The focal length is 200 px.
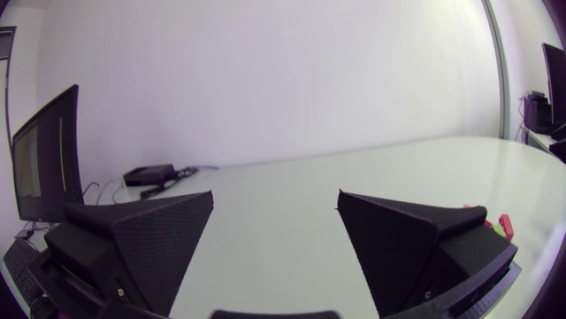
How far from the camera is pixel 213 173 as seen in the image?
0.783 meters

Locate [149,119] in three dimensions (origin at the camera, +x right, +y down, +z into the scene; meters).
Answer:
(-0.582, -0.117, 0.806)

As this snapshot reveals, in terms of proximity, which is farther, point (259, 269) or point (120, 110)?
point (120, 110)

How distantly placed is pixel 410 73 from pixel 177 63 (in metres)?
1.012

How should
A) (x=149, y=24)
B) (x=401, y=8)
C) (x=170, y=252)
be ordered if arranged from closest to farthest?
1. (x=170, y=252)
2. (x=401, y=8)
3. (x=149, y=24)

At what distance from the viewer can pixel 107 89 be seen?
30.40 inches

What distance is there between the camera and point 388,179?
49.0cm

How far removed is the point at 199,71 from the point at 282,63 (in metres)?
0.338

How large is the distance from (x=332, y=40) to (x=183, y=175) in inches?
31.89

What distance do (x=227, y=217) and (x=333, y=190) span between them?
0.911 ft

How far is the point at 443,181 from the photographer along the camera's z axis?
0.390m

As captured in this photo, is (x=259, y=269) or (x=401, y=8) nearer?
(x=259, y=269)

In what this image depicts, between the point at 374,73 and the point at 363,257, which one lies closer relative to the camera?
the point at 363,257

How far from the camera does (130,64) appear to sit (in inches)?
29.01

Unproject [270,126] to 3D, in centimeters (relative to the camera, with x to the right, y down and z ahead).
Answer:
(-1.3, -7.0, 78.9)

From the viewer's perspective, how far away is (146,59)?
733mm

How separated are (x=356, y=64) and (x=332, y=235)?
649 millimetres

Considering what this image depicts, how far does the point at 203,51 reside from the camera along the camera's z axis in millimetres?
724

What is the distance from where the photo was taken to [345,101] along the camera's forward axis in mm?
745

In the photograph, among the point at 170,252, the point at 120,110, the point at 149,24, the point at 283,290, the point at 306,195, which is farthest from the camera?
the point at 120,110

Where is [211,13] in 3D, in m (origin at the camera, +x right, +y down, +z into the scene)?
(-0.255, -0.537, 0.677)

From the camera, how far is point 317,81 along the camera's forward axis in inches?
28.88

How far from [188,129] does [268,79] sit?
0.398 m
